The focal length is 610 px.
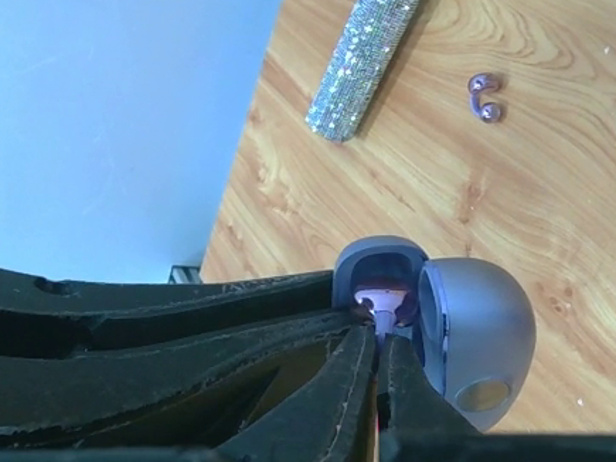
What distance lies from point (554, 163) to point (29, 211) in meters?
0.558

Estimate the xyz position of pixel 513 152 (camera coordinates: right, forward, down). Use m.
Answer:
(0.122, 0.349, -0.047)

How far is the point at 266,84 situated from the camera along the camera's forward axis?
0.618 meters

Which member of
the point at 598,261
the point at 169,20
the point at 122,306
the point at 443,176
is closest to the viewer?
the point at 122,306

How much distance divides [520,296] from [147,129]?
598 millimetres

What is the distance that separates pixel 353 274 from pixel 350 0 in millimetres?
393

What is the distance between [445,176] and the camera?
0.396 meters

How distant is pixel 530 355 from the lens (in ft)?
0.489

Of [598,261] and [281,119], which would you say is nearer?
[598,261]

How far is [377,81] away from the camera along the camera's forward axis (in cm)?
44.4

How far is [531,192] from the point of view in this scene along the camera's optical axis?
0.335 meters

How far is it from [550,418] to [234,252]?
40.8 cm

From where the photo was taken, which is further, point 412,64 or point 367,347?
point 412,64

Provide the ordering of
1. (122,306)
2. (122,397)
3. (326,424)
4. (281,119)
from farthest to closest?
(281,119), (122,306), (122,397), (326,424)

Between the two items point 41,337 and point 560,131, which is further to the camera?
point 560,131

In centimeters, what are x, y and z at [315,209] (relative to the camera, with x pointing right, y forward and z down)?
(0.8, 52.8, -1.8)

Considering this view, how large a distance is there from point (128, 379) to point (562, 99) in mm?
282

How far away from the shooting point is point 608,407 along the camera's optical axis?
284 millimetres

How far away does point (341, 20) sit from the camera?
510 millimetres

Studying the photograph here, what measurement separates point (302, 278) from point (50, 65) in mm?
530

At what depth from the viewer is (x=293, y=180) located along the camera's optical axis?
22.12 inches

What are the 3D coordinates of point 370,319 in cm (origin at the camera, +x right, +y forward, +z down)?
(1.7, 15.9, 2.3)

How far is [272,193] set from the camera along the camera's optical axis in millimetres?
595
